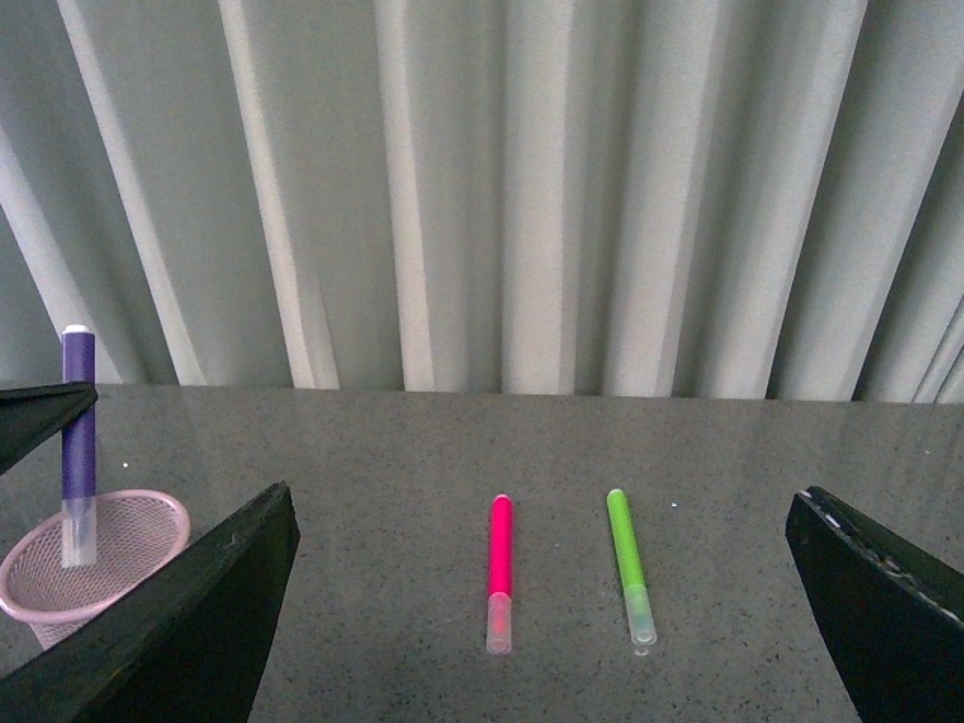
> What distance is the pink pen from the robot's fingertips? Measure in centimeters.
35.6 centimetres.
